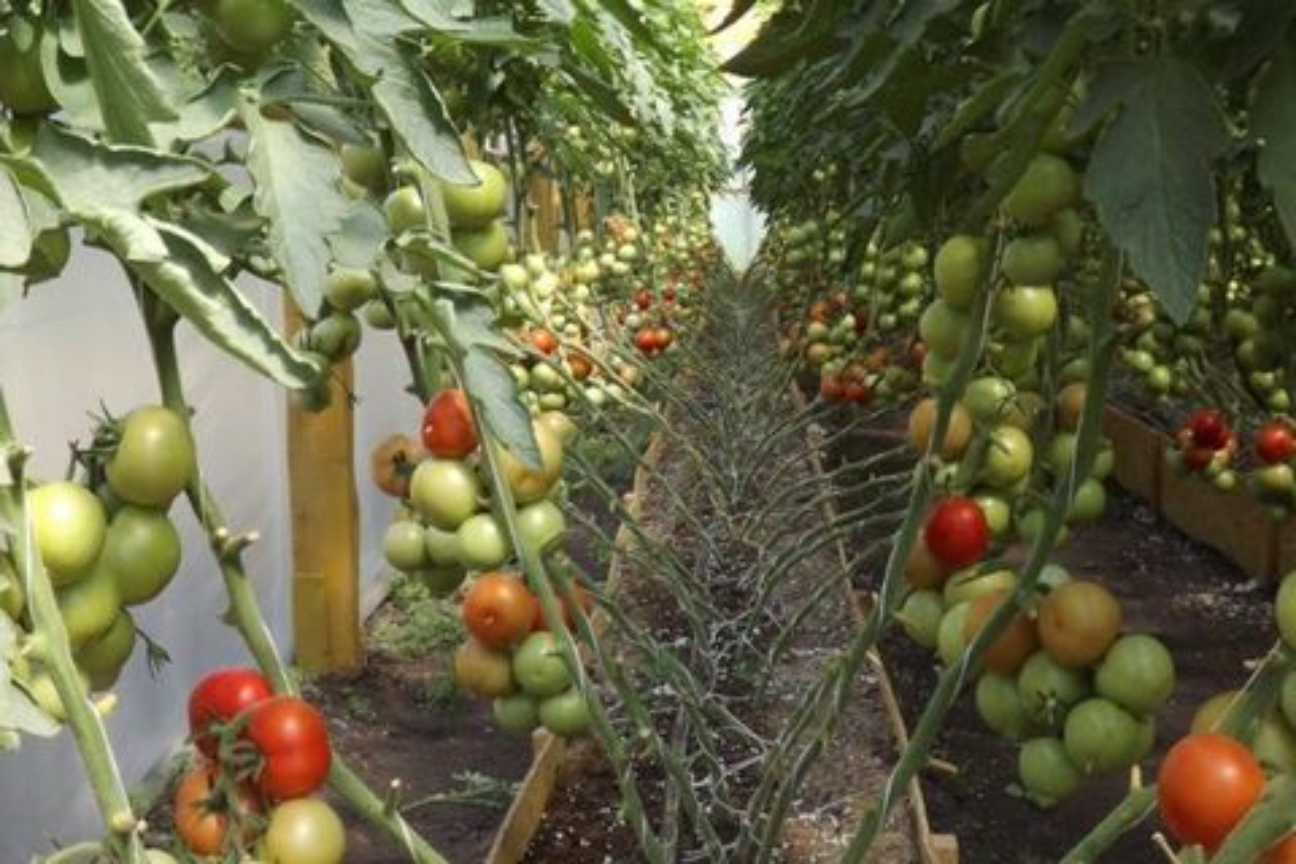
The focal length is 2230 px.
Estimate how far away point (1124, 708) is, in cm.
163.0
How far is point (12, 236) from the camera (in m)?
1.095
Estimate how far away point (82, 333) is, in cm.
292.2
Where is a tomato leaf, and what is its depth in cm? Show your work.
Position in the image: (1162, 179)
Endpoints: (1165, 58), (1170, 314)
Size in the image = √((1170 - 1165)² + (314 - 58)²) = 256 px
Actual size ≈ 14.4 cm
Distance from the camera = focal length × actual size / size in the image = 2230 × 14.4 / 256 = 125.4 cm
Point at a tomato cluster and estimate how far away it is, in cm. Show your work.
Position in the image: (519, 657)
Endpoints: (479, 579), (557, 733)
Size in the image = √((557 - 479)² + (733 - 579)²) = 173 px
Actual size ≈ 15.4 cm
Distance from the camera = focal length × actual size / size in the image = 2230 × 15.4 / 173 = 198.5 cm
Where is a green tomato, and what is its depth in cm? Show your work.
Position in the image: (66, 530)
Endpoints: (60, 481), (74, 581)
Size in the image = √((74 - 60)² + (581 - 481)²) = 101 px
Actual size ≈ 5.7 cm
Distance from the camera = focal length × actual size / size in the image = 2230 × 5.7 / 101 = 125.9 cm
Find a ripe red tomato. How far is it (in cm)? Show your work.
Position in the image: (1208, 787)
Endpoints: (1183, 843), (1227, 735)
Size in the image = √((1227 - 1183)² + (843 - 735)²) = 117 px
Actual size ≈ 6.7 cm
Distance from the camera = focal length × actual size / size in the image = 2230 × 6.7 / 117 = 127.7 cm
